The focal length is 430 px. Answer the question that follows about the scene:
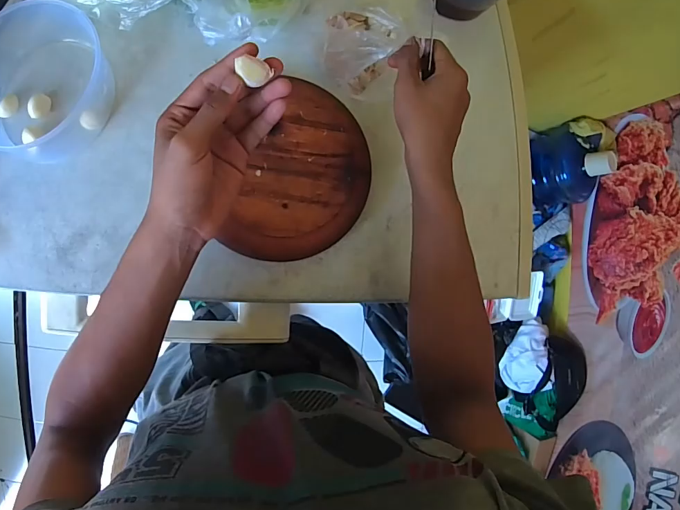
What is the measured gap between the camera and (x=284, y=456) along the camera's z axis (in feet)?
0.792

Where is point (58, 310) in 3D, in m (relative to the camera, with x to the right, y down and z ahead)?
(-0.300, 0.065, 0.385)

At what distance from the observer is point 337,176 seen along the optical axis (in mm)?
423

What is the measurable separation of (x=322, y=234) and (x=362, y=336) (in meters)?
1.035

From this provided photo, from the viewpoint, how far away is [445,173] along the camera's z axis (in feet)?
1.159

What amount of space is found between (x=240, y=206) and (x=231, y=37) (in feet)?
0.526

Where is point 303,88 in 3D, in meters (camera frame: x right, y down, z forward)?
(-0.032, -0.170, 0.413)

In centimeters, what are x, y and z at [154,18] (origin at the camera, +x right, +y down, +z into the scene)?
(-19.0, -26.1, 38.0)

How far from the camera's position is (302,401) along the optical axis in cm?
32.9

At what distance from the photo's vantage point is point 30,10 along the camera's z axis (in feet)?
1.071

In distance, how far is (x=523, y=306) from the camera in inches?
58.23

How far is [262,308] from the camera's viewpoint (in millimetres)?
458

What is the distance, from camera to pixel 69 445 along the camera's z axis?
0.275m

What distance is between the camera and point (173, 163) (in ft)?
0.870

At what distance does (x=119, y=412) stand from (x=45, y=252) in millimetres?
186

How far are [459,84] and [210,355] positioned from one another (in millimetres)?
379

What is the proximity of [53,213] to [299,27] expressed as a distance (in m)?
0.328
